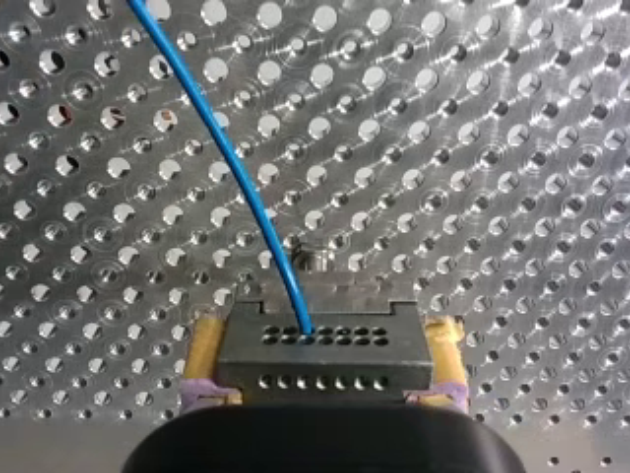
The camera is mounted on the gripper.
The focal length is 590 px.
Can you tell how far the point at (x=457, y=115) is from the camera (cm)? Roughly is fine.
~24 centimetres

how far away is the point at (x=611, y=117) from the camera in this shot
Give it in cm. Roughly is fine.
~25 centimetres

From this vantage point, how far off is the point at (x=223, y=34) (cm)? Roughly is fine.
~23 centimetres

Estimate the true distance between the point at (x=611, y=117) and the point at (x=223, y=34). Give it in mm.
~160 millimetres

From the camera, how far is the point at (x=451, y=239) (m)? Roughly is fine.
~0.27 metres

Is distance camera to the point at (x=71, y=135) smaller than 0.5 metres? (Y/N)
Y

